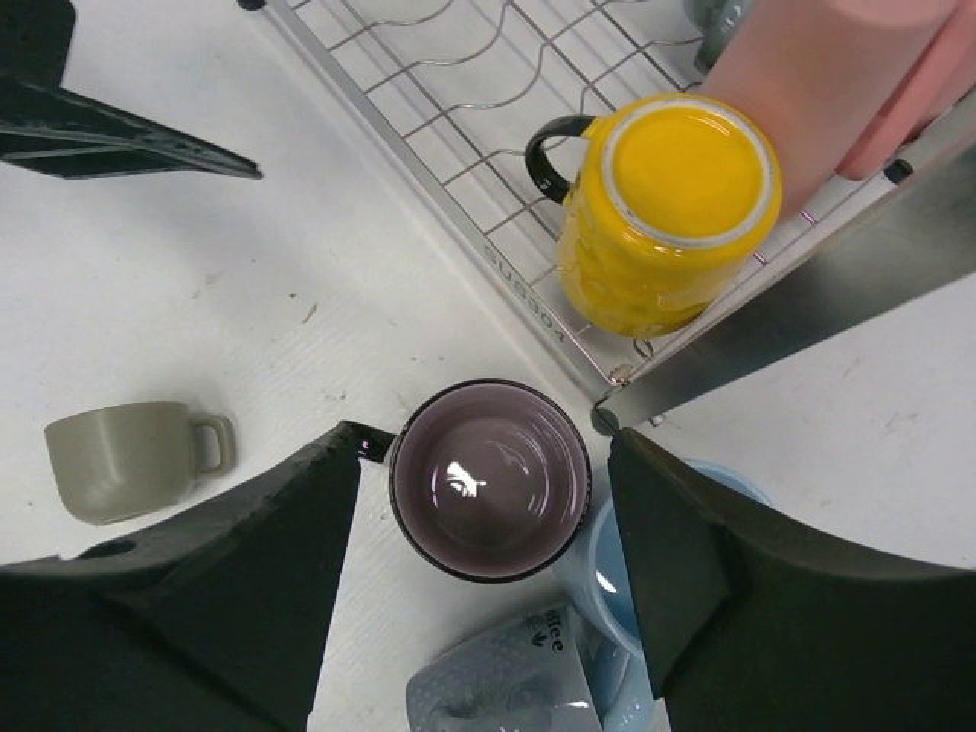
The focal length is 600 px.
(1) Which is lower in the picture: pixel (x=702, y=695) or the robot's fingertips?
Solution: Pixel (x=702, y=695)
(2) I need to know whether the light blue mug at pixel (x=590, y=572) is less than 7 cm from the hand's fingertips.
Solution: No
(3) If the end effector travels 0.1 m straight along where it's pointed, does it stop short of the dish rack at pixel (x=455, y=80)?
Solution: Yes
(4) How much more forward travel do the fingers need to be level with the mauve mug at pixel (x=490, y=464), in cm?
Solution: 9.4 cm
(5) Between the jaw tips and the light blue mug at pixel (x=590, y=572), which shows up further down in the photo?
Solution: The light blue mug at pixel (x=590, y=572)
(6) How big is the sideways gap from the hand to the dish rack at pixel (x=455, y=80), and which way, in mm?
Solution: 23 mm left
